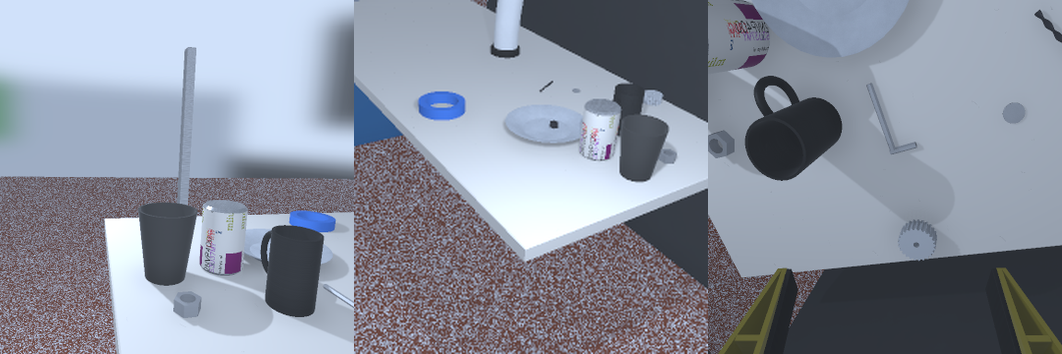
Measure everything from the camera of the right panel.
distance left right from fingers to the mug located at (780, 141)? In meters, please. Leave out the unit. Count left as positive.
+0.126
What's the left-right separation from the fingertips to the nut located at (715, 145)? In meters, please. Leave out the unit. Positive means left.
+0.238
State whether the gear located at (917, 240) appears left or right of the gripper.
right
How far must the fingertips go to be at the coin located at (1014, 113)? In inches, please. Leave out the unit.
11.6
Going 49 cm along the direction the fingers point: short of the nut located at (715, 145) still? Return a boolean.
false
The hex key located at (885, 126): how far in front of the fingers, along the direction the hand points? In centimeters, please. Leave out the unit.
27.2
